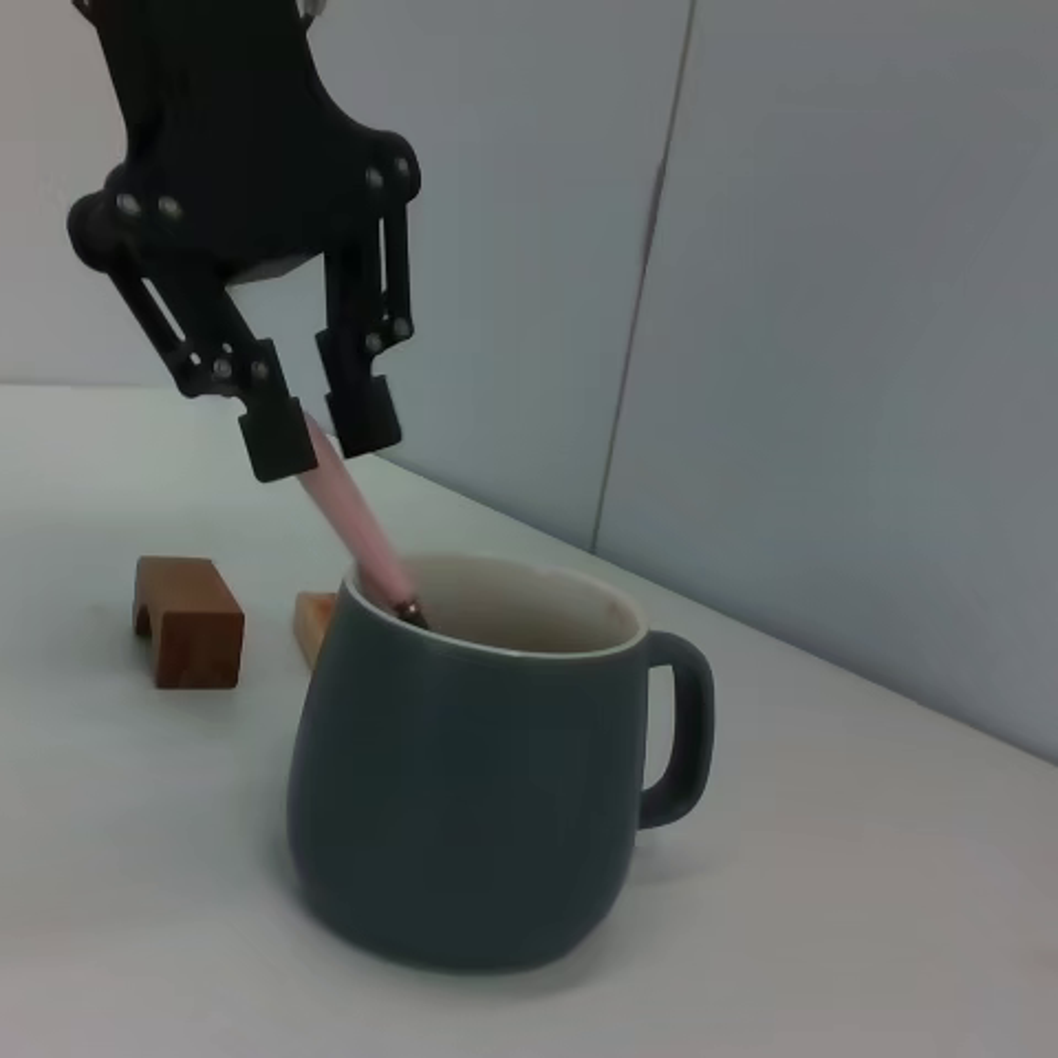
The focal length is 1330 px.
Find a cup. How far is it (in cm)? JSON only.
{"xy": [468, 803], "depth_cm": 31.7}
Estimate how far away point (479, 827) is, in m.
0.318
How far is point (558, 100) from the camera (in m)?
0.727
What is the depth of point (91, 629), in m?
0.517
